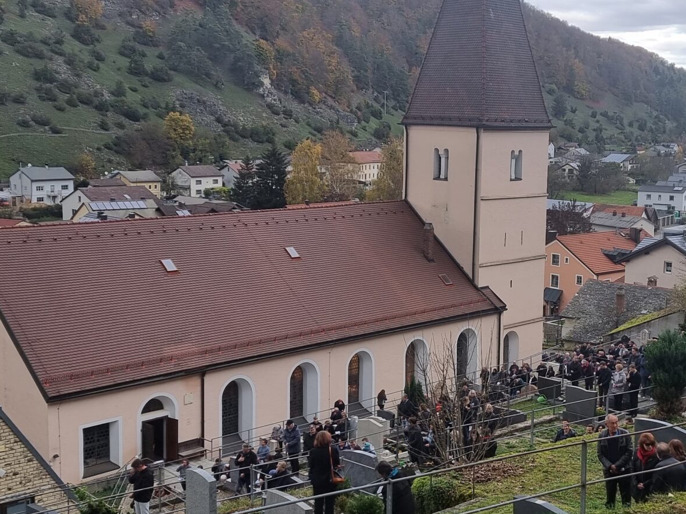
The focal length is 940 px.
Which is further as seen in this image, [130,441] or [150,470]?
[130,441]

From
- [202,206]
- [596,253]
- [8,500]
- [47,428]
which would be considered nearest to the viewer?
[8,500]

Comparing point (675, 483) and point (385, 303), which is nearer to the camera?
point (675, 483)

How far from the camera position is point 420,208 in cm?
3627

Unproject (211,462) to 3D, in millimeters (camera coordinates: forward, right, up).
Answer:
(24577, -3237, -5202)

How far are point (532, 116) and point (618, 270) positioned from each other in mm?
30790

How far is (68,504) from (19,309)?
6125mm

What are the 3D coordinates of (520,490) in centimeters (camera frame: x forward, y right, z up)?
(1389, 267, -350)

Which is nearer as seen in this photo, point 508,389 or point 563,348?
point 508,389

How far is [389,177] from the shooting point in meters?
79.3

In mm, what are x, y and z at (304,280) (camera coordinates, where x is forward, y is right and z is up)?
(30205, -1127, -733)

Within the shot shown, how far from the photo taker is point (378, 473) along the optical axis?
1607 cm

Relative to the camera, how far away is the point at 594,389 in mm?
24358

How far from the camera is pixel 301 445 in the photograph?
74.9 ft

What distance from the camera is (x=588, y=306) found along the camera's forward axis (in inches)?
2199

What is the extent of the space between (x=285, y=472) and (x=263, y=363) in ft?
26.4

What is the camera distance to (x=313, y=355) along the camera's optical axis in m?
28.4

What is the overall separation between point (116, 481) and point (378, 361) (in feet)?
32.9

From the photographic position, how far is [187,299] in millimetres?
27327

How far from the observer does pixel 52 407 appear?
75.9ft

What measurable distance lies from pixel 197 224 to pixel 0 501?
40.1 feet

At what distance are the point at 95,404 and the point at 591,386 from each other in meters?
12.7

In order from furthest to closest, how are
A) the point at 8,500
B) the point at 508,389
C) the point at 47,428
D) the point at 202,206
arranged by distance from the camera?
the point at 202,206 → the point at 508,389 → the point at 47,428 → the point at 8,500
